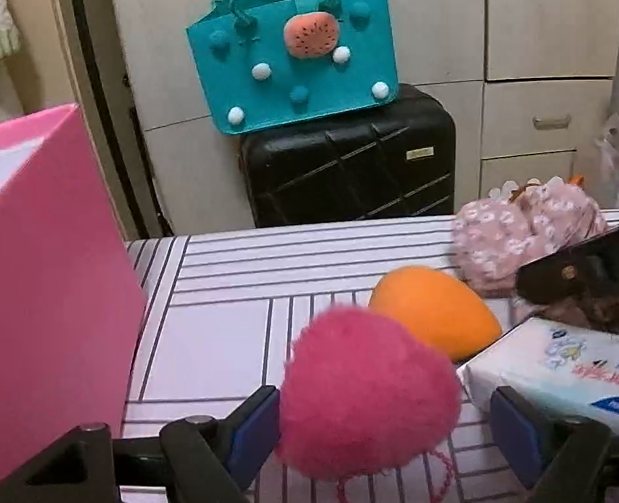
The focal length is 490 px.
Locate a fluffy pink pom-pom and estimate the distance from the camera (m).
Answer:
(367, 394), 0.138 m

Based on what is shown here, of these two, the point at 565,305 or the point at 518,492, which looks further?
the point at 565,305

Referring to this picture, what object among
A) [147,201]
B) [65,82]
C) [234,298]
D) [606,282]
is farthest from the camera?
[147,201]

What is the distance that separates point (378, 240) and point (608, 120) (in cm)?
96.0

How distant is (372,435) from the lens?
135mm

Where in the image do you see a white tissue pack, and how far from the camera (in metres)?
(592, 375), 0.125 metres

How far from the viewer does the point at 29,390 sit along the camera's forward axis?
0.12 metres

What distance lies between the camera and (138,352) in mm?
216

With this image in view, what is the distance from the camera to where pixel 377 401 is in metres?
0.14

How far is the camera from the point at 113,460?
7.8 cm

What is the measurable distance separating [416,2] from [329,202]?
1.359 ft

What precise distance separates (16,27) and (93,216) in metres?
0.95

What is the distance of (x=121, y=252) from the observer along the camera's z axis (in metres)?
0.22

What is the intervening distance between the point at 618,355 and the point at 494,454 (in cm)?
5.5

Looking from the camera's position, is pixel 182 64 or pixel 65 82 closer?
pixel 182 64

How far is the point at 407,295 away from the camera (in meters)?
0.17

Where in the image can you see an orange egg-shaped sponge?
(433, 313)

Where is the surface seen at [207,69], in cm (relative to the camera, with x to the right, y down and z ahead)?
(-15.5, -26.5, 67.0)

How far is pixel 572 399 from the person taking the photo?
12.0 centimetres

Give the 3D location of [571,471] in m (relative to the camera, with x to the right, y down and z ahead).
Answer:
(0.042, 0.036, 0.066)
